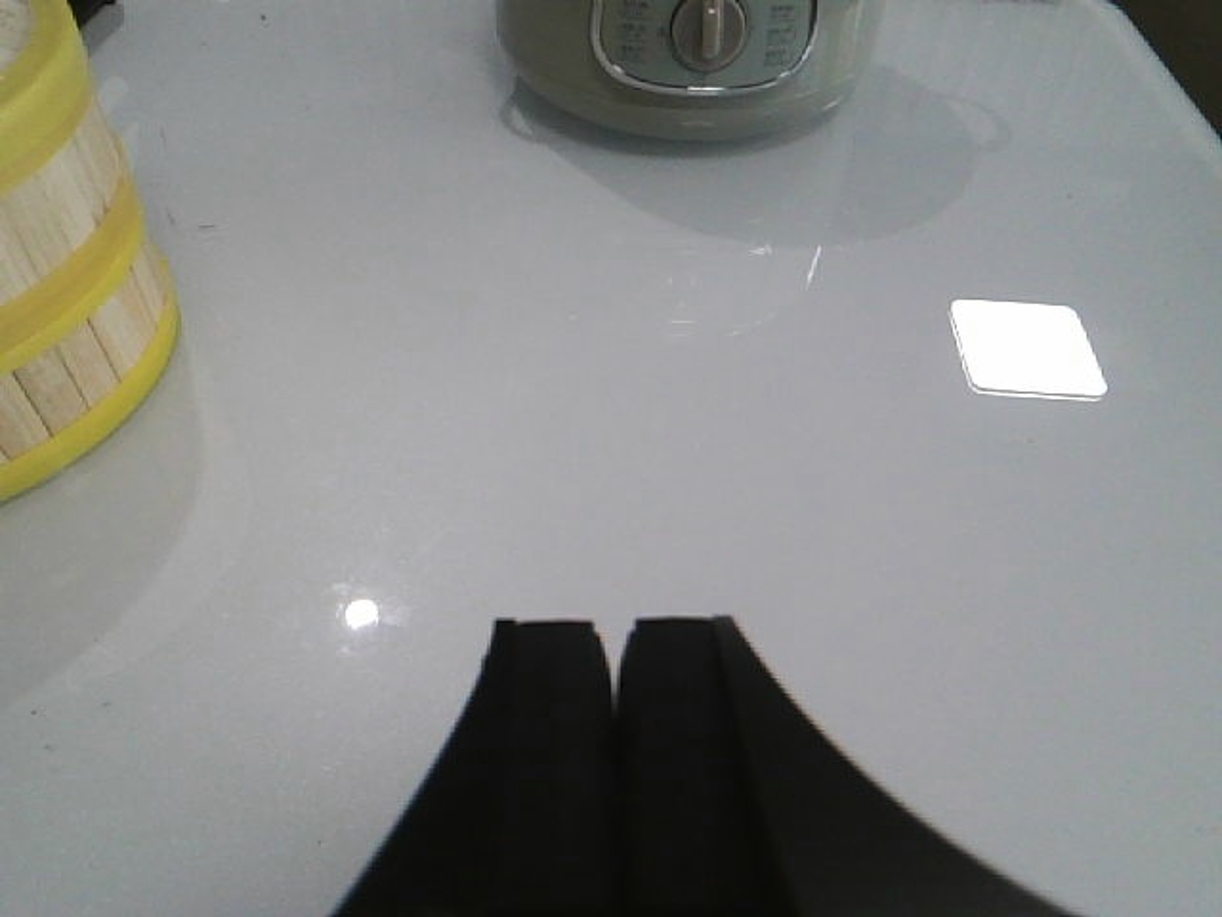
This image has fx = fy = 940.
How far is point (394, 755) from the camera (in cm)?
31.4
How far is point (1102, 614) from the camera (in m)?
0.36
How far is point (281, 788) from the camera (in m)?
0.31
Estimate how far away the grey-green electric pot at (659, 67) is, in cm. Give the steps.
True size ≈ 20.5 cm
Opposite edges: (518, 69), (860, 69)
Size in pixels = 860 − 518 = 342 px
Distance = focal length × true size ÷ size in pixels = 940 × 20.5 ÷ 342 = 56.3 cm
